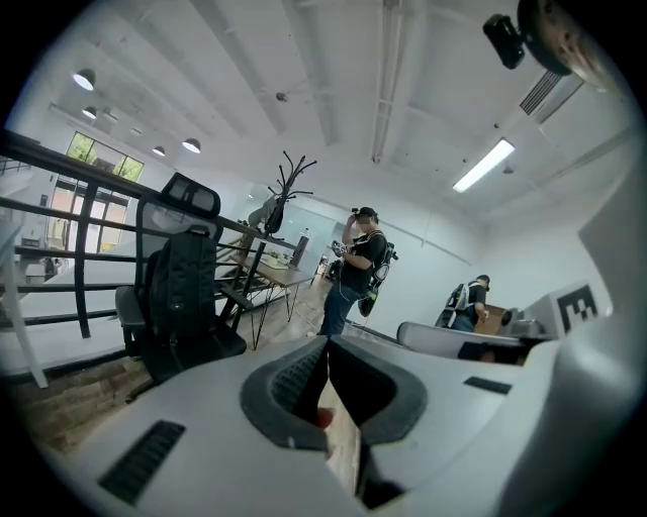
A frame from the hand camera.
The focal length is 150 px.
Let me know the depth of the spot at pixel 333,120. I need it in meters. about 2.376 meters
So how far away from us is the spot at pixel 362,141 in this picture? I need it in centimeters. about 267.0 centimeters
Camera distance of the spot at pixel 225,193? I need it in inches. about 137.9 inches
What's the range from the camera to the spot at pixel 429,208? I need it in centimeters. about 267.3 centimeters
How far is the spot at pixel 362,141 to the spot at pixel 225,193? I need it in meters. about 3.614 meters
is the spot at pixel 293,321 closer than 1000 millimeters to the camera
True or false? false
